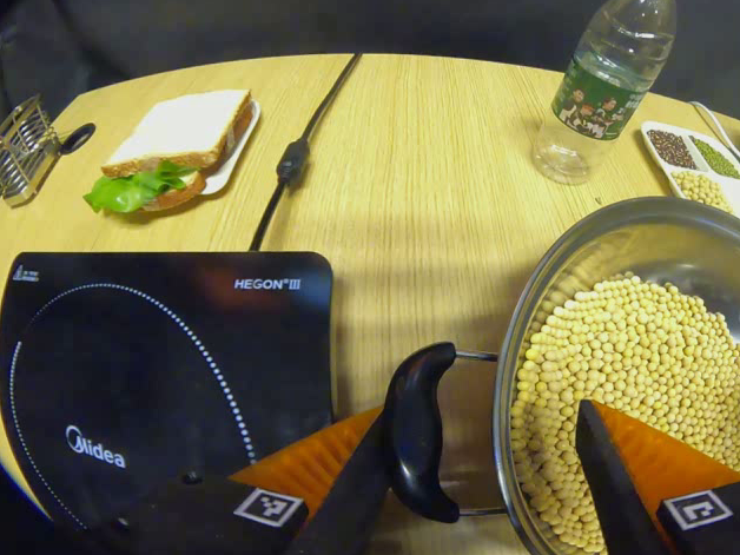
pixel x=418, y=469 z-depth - 10.8 centimetres.
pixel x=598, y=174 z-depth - 23.7 centimetres.
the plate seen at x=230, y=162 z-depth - 24.4 centimetres.
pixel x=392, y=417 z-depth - 12.0 centimetres.
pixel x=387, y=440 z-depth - 12.0 centimetres.
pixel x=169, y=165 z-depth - 21.2 centimetres.
